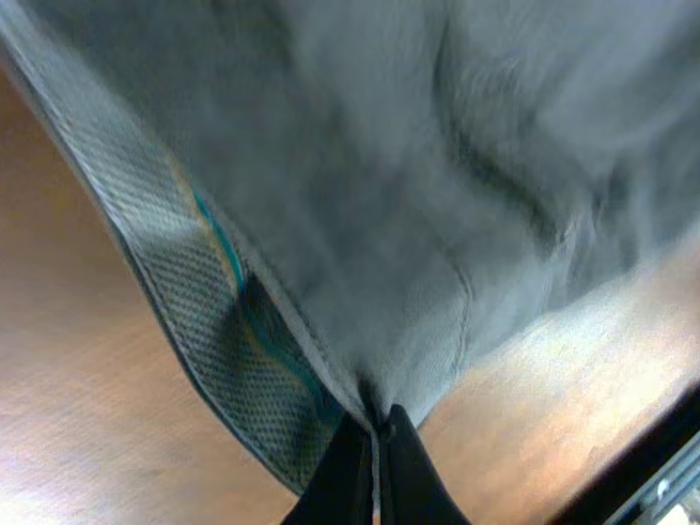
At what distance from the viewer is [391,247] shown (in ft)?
0.570

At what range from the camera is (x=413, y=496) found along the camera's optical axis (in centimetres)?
6.0

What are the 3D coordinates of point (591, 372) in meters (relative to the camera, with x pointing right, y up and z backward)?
(0.134, -0.061, -0.253)

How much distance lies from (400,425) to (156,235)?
0.285 ft

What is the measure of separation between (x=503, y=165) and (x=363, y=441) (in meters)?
0.140

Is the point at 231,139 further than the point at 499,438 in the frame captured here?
No

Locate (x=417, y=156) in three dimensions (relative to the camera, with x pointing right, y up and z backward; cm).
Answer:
(2.4, 3.8, -16.8)

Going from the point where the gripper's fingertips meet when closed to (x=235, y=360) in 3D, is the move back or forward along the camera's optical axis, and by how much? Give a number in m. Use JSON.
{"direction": "forward", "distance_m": 0.047}

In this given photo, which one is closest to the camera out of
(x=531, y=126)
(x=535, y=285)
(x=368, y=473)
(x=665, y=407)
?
(x=368, y=473)

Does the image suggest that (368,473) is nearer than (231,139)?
Yes

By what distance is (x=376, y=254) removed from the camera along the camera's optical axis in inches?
6.75

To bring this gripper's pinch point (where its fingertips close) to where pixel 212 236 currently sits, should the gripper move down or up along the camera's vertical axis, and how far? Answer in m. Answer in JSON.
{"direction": "up", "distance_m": 0.041}

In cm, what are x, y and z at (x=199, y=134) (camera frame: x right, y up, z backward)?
(-4.2, 3.6, -13.5)

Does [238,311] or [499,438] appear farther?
[499,438]

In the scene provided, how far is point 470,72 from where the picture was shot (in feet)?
0.541

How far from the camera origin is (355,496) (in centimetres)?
6.1

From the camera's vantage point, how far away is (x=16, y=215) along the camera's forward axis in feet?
0.407

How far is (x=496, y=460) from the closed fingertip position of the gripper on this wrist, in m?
0.175

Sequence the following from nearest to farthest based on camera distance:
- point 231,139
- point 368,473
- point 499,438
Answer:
point 368,473, point 231,139, point 499,438

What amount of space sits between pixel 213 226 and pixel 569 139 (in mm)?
151

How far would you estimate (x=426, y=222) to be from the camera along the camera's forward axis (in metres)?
0.177

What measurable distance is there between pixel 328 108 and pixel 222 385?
0.295 feet

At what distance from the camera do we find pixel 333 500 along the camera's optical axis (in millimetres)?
60

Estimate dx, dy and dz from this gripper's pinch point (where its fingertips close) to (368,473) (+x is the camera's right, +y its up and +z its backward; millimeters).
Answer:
(-3, 2, 24)

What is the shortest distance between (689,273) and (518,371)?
0.132 m

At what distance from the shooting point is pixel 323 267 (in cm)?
16.2

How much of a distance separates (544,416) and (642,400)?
0.090m
